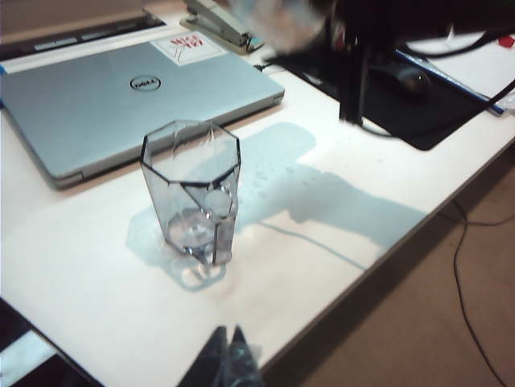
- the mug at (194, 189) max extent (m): 0.119
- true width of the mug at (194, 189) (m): 0.069
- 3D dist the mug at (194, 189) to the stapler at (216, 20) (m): 0.473
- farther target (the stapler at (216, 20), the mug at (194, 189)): stapler
